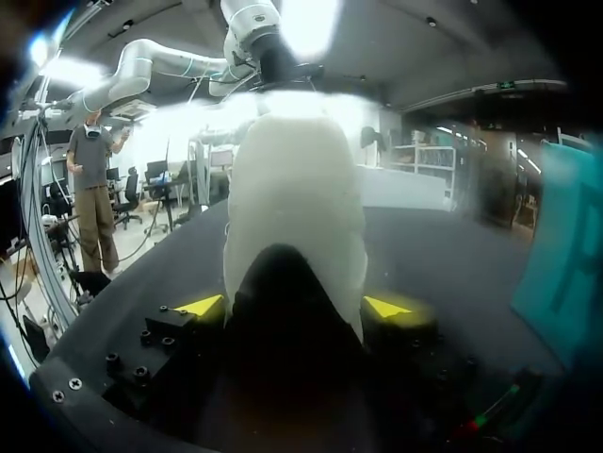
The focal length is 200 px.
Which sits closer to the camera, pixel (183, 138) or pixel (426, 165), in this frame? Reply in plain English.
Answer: The nearer one is pixel (426, 165).
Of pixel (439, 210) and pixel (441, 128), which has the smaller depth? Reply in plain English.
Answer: Pixel (439, 210) sits closer.
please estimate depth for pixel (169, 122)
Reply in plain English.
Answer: It's 3.57 m away.
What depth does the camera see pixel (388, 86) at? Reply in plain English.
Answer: Roughly 3.48 m.
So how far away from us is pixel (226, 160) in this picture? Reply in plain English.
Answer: It's 4.33 m away.
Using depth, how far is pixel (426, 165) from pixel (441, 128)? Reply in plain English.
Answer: About 1.70 m apart.
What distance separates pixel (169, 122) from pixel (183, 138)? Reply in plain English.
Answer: Straight line: 0.64 m.
